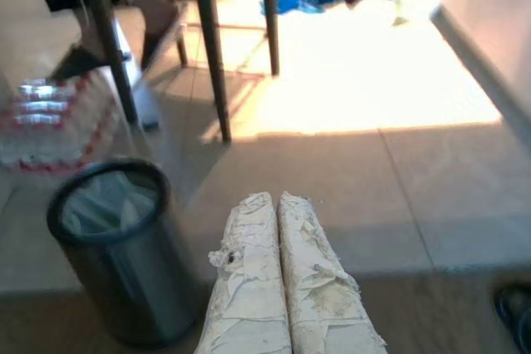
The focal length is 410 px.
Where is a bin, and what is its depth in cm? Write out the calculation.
Position in the image: (111, 214)
Endpoints: (87, 169), (184, 334)
Apparent span = √((184 - 87)² + (334 - 169)²) = 191 px
True span ≈ 37.1 cm
Distance = focal length × true span / apparent span = 410 × 37.1 / 191 = 79.6 cm
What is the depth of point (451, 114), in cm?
126.6
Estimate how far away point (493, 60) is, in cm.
126.4
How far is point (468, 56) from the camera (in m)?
1.480
